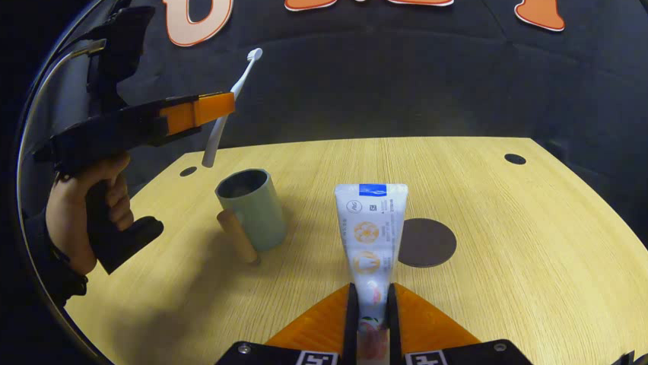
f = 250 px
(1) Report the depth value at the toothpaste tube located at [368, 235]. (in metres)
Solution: Estimated at 0.129 m.
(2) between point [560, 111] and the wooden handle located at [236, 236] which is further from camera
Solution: The farther one is point [560, 111].
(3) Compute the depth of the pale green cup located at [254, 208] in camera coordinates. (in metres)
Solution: Somewhere near 0.256 m.
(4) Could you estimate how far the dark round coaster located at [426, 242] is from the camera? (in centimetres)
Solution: I'd say 25.9 cm.
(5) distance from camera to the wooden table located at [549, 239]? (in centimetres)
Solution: The camera is 20.5 cm from the wooden table located at [549, 239].
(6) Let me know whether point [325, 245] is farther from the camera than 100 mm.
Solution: Yes
